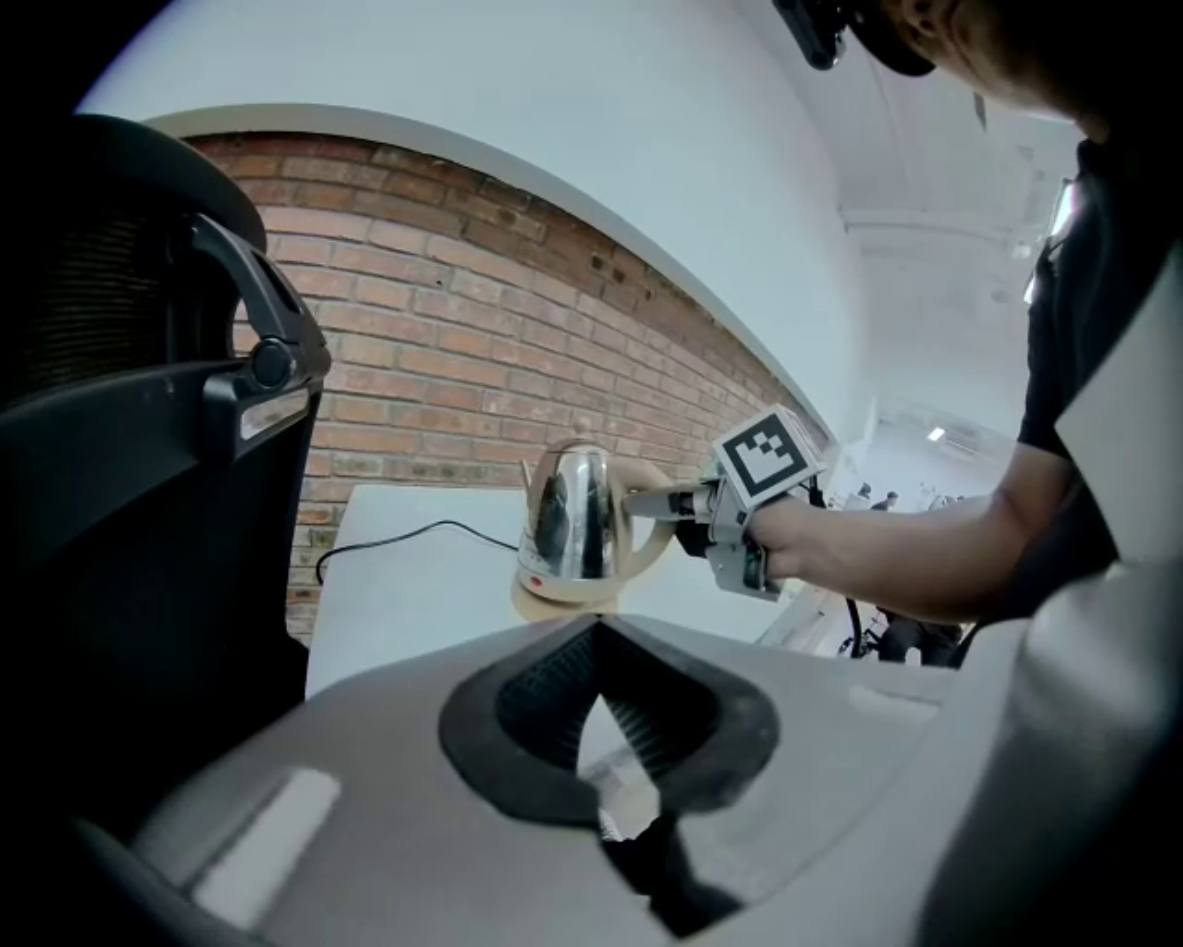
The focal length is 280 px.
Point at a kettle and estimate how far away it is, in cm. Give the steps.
Location: (577, 553)
Opposite edges: (594, 601), (600, 446)
Apparent size = √((600 − 594)² + (601 − 446)²) = 155 px
Actual size ≈ 18.7 cm
Depth = focal length × actual size ÷ apparent size = 280 × 18.7 ÷ 155 = 33.8 cm
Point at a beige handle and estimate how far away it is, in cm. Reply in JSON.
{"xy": [631, 474], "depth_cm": 31.9}
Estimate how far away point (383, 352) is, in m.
0.454
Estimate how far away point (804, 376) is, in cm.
133.0
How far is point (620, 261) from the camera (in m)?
0.667
